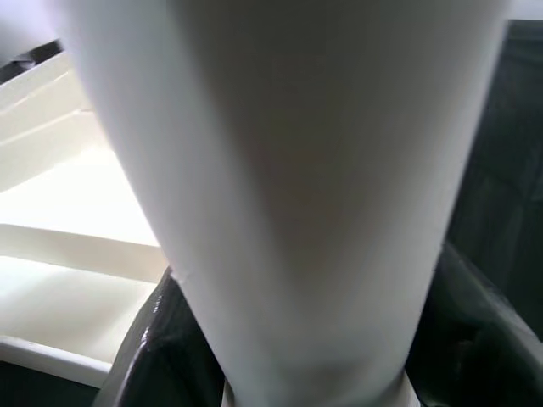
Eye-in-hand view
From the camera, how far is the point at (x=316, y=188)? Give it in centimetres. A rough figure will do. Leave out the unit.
5

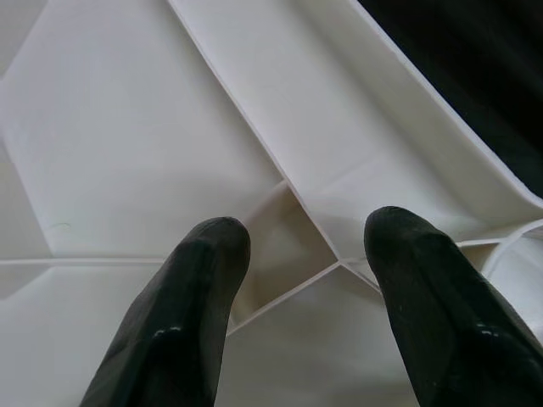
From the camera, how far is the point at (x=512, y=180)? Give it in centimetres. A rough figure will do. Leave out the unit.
10

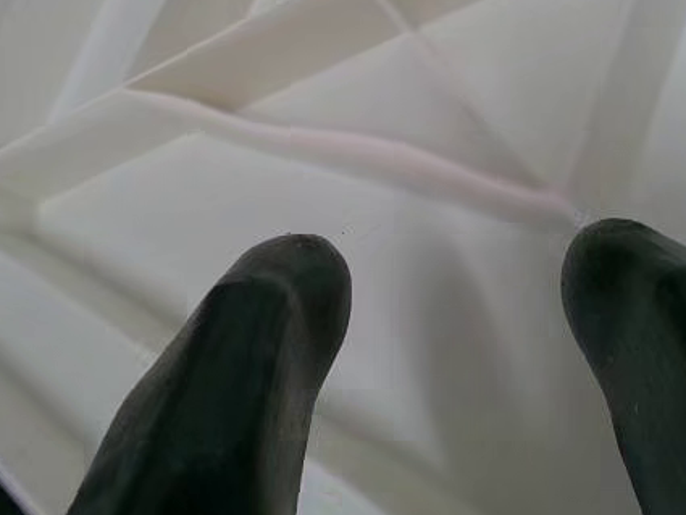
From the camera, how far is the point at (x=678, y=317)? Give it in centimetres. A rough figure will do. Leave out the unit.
7

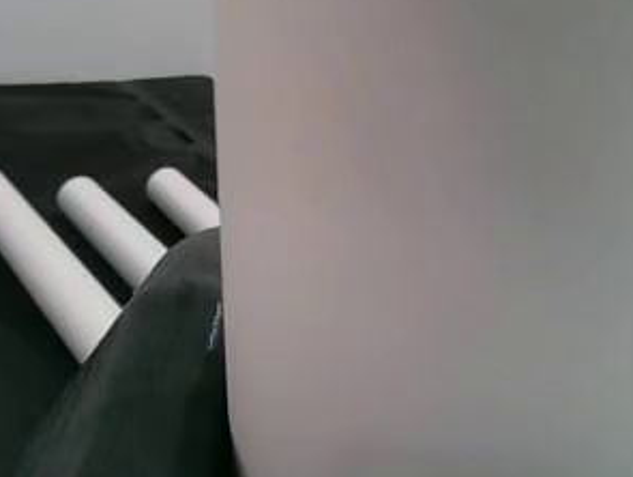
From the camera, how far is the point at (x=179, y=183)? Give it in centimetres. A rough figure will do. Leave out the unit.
56

